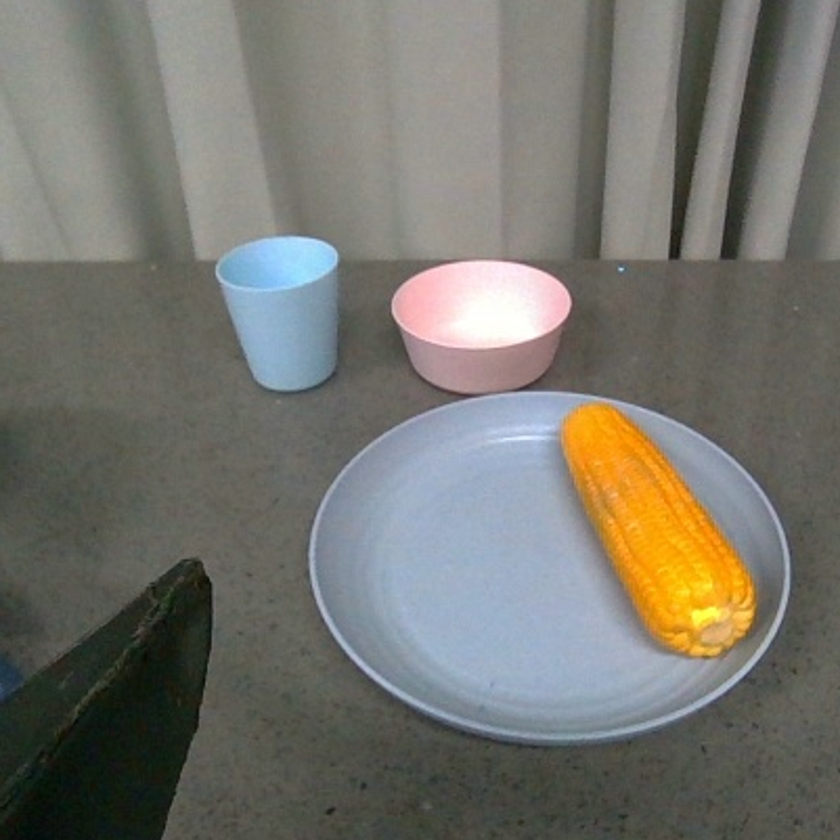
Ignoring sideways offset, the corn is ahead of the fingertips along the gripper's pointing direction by 21.6 centimeters.
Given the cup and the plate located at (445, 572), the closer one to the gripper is the plate.
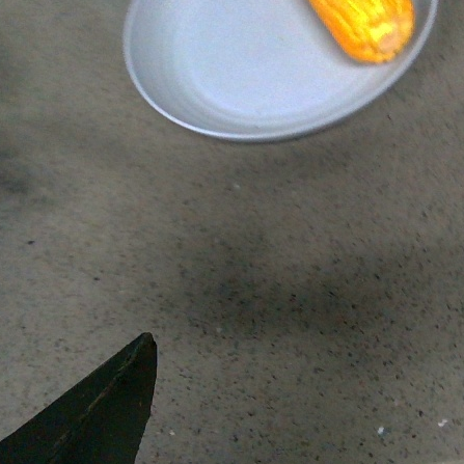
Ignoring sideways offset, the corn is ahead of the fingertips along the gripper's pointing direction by 20.9 centimeters.
